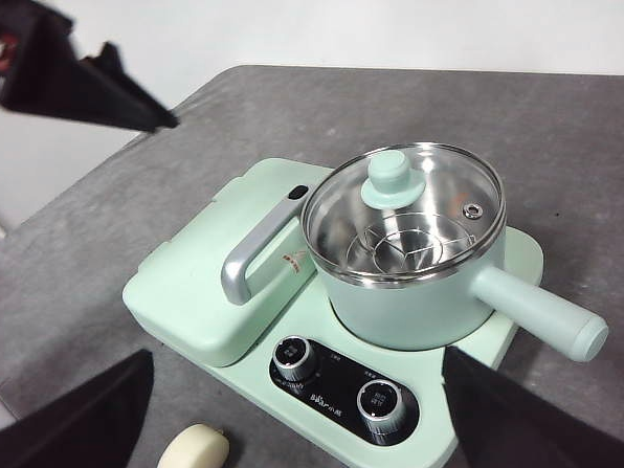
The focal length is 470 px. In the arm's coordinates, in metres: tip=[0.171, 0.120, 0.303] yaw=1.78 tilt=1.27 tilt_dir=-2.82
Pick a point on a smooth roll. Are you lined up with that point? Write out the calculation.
Smooth roll: at (192, 461)
Going straight down, the gripper lands: below the picture
Offset right in the picture ≈ -0.170 m
Offset up in the picture ≈ 0.110 m
Picture right, in the arm's axes = (cos(yaw), sin(yaw)) = (cos(1.78), sin(1.78)) = (-0.208, 0.978)
Picture up, in the arm's axes = (-sin(yaw), cos(yaw)) = (-0.978, -0.208)
Move = offset right × picture right + offset up × picture up = -0.170 × (-0.208, 0.978) + 0.110 × (-0.978, -0.208) = (-0.072, -0.189) m
New position = tip + move = (0.171, 0.120) + (-0.072, -0.189) = (0.099, -0.069) m
Length of the move = √((-0.072)² + (-0.189)²) = 0.202 m
Lined up (within 0.02 m)? 0.202 ≥ 0.02, so no
